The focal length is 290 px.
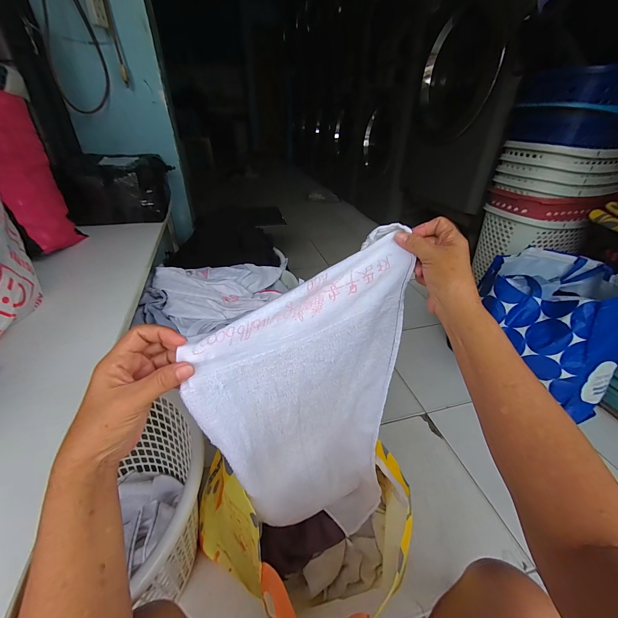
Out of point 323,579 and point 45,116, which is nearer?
point 323,579

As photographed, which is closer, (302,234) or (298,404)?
(298,404)

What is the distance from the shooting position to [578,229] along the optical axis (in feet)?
3.660

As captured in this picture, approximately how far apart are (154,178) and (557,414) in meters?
1.017

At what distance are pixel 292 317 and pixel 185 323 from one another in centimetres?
41.8

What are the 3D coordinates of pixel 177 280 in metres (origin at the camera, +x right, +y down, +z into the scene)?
(-0.307, -0.067, 0.684)

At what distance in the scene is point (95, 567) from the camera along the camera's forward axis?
22.2cm

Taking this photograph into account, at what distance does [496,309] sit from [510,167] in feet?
2.051

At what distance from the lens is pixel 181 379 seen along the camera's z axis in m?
0.248

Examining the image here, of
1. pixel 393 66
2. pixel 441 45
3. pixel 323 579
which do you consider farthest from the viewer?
pixel 393 66

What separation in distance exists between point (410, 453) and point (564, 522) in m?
0.645

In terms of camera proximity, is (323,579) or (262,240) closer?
(323,579)

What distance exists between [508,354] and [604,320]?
750 millimetres

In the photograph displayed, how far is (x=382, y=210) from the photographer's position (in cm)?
215.4

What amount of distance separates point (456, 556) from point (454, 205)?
4.663 feet

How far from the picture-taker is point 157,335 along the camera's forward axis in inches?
9.73

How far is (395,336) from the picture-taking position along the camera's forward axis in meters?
0.389

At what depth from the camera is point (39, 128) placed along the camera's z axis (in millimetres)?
754

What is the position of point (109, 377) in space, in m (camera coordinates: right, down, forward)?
(-0.159, 0.055, 0.233)

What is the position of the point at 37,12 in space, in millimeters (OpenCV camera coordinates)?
(-725, -792, 781)

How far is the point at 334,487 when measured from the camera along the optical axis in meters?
0.555

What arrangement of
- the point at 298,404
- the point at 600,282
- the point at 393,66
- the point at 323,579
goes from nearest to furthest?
1. the point at 298,404
2. the point at 323,579
3. the point at 600,282
4. the point at 393,66

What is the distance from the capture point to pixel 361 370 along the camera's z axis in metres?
0.419
